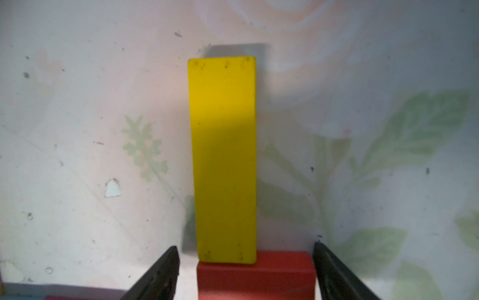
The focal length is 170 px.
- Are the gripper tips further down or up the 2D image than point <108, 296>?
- up
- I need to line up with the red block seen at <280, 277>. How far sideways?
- right: 1.9 cm
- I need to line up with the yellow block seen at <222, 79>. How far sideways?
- left: 0.9 cm
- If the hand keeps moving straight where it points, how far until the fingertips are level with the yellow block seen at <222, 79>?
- around 1.6 cm
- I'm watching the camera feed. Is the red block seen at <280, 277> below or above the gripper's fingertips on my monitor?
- below
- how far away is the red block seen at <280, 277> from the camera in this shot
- around 8.3 cm
